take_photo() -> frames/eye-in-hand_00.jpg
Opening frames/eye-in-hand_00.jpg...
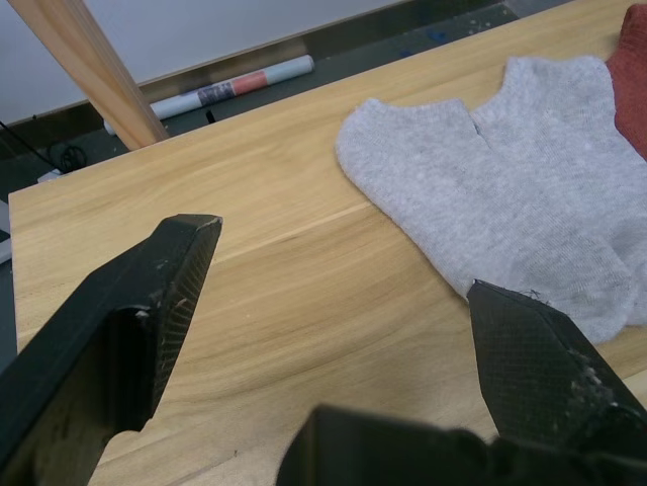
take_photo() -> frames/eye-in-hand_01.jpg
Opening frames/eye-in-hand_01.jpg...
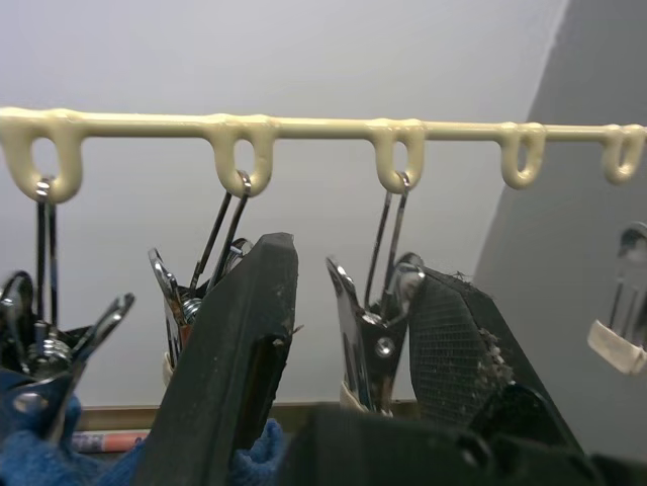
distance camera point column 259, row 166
about 13.5 cm

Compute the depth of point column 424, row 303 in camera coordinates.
about 9.0 cm

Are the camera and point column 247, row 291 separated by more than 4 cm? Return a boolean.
true

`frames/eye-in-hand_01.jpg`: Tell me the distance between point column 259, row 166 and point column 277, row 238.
about 4.9 cm

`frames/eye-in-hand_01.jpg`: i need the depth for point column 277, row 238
about 9.4 cm

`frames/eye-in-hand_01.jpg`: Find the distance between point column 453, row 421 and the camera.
about 7.0 cm

